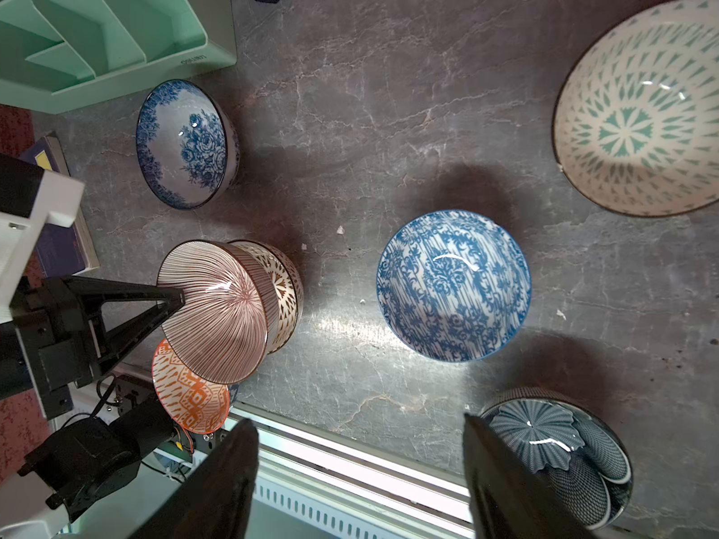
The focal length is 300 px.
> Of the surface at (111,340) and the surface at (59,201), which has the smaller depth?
the surface at (59,201)
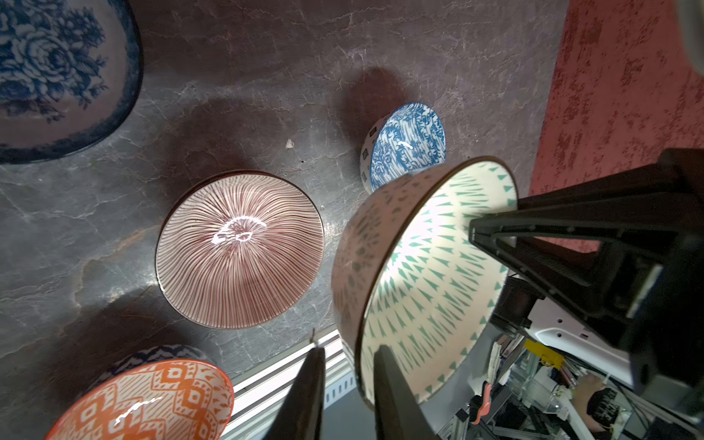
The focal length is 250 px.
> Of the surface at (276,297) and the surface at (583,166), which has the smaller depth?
the surface at (276,297)
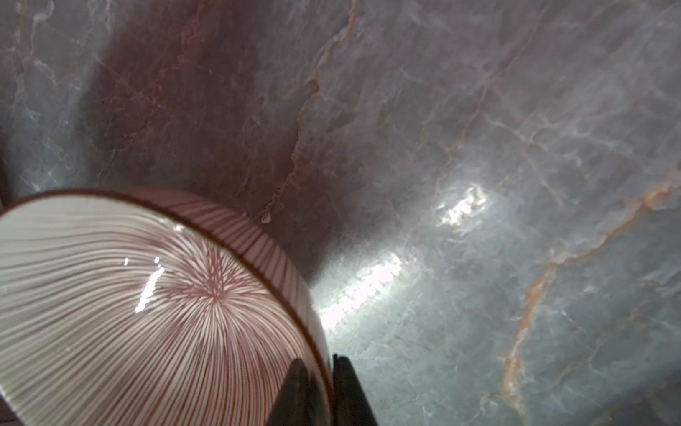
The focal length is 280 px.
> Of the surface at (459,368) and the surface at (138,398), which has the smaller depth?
the surface at (138,398)
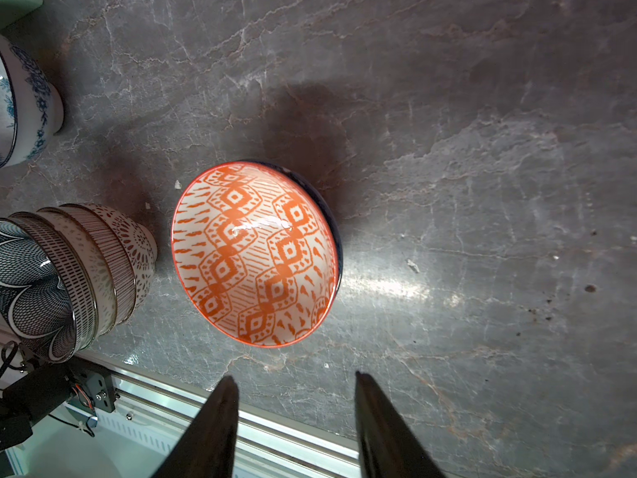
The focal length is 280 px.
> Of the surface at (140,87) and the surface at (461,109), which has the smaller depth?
the surface at (461,109)
